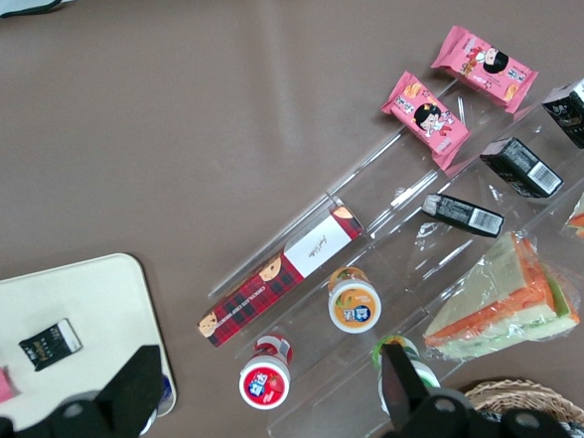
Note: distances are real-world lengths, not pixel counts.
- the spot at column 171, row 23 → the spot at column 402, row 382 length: 59.3 centimeters
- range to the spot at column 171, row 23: 55.5 centimeters
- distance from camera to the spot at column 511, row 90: 46.7 centimeters
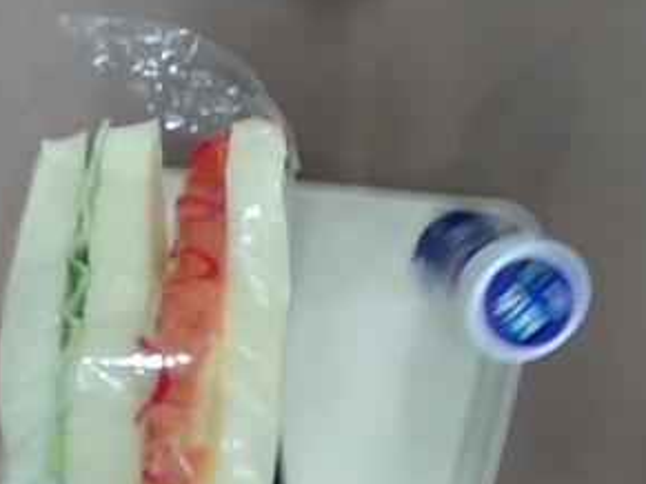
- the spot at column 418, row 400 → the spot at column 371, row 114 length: 16.2 centimeters
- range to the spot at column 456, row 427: 49.9 centimeters
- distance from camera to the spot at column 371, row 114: 44.2 centimeters
